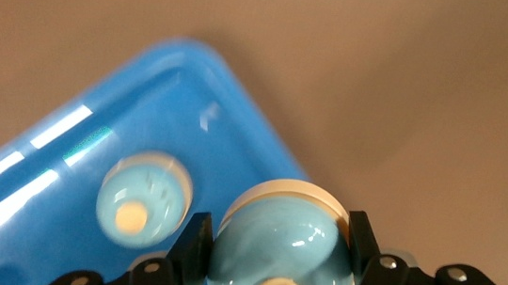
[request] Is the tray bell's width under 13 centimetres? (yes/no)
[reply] yes
